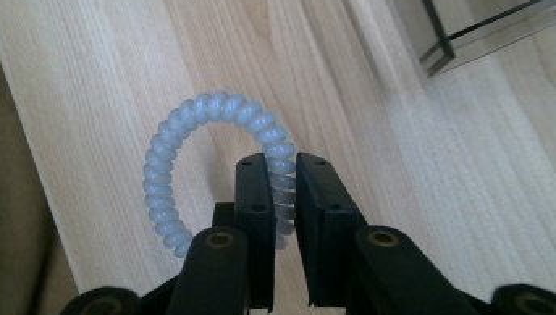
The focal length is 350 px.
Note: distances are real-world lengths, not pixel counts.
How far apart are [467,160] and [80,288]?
18.0cm

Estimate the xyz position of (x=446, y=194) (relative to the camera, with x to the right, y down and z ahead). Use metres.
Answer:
(0.072, 0.016, 0.157)

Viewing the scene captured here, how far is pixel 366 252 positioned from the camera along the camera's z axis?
6.6 cm

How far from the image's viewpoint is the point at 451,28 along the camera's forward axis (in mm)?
159

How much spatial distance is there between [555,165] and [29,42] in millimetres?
240

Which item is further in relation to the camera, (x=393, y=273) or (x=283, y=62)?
(x=283, y=62)

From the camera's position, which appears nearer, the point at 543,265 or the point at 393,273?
the point at 393,273

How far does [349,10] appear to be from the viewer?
0.158 meters

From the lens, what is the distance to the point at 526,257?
15.7 centimetres

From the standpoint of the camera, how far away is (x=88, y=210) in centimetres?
15.3

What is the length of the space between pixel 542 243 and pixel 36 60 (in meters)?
0.239

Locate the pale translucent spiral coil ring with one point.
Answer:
[222,162]

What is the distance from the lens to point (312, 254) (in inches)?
3.09

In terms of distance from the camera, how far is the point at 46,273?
0.181m

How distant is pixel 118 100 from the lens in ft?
0.507

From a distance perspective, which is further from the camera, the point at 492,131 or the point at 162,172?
the point at 492,131

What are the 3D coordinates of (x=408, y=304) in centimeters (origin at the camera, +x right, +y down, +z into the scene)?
(1.9, 2.2, 5.4)

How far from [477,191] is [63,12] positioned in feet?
0.664
